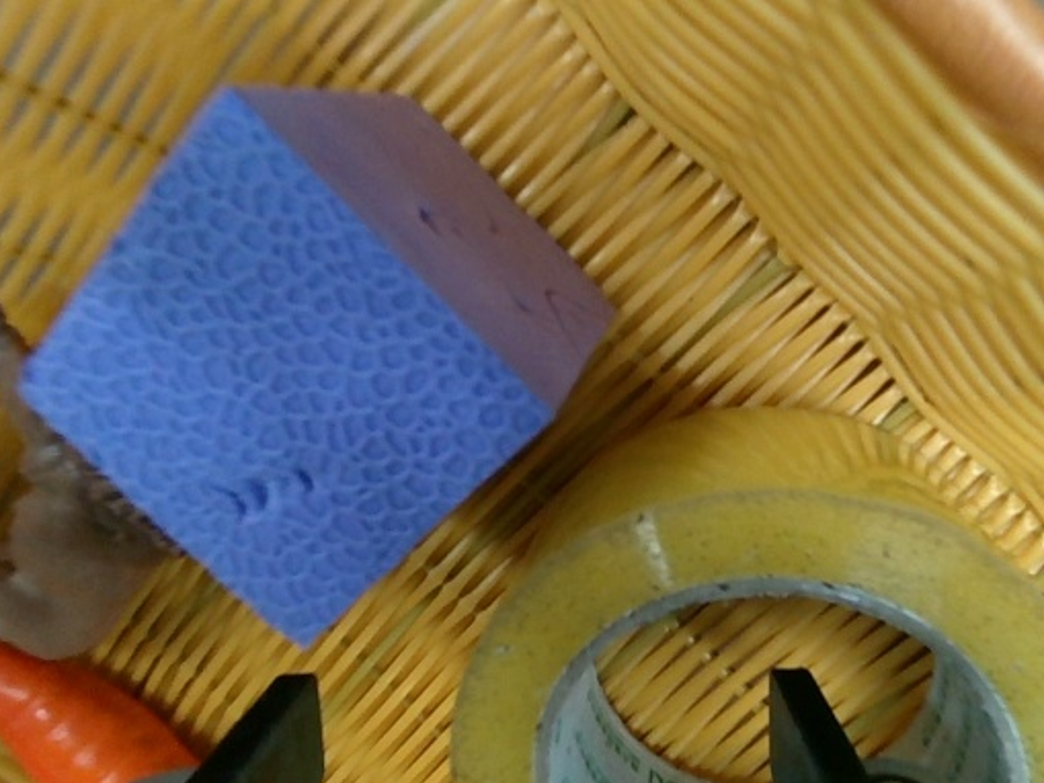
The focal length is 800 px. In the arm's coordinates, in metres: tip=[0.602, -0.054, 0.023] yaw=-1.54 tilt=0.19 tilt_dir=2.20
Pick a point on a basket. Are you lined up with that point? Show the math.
Basket: at (844, 179)
Going straight down, the gripper lands at: (546, 685)
Error right in the picture ≈ 0.052 m
Error up in the picture ≈ 0.099 m
Picture right, in the arm's axes = (cos(yaw), sin(yaw)) = (cos(-1.54), sin(-1.54)) = (0.031, -1.000)
Picture up, in the arm's axes = (-sin(yaw), cos(yaw)) = (1.000, 0.031)
Move = error right × picture right + error up × picture up = 0.052 × (0.031, -1.000) + 0.099 × (1.000, 0.031) = (0.101, -0.049) m
Goal = tip + move = (0.602, -0.054) + (0.101, -0.049) = (0.703, -0.103) m
Distance to move = √(0.101² + (-0.049)²) = 0.112 m
Lined up (within 0.02 m)? 0.112 ≥ 0.02, so no
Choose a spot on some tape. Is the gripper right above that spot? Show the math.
Tape: at (725, 505)
Going straight down, the gripper lands at: (546, 685)
Error right in the picture ≈ 0.036 m
Error up in the picture ≈ 0.052 m
Picture right, in the arm's axes = (cos(yaw), sin(yaw)) = (cos(-1.54), sin(-1.54)) = (0.031, -1.000)
Picture up, in the arm's axes = (-sin(yaw), cos(yaw)) = (1.000, 0.031)
Move = error right × picture right + error up × picture up = 0.036 × (0.031, -1.000) + 0.052 × (1.000, 0.031) = (0.053, -0.034) m
Goal = tip + move = (0.602, -0.054) + (0.053, -0.034) = (0.655, -0.088) m
Distance to move = √(0.053² + (-0.034)²) = 0.063 m
Lined up (within 0.02 m)? 0.063 ≥ 0.02, so no
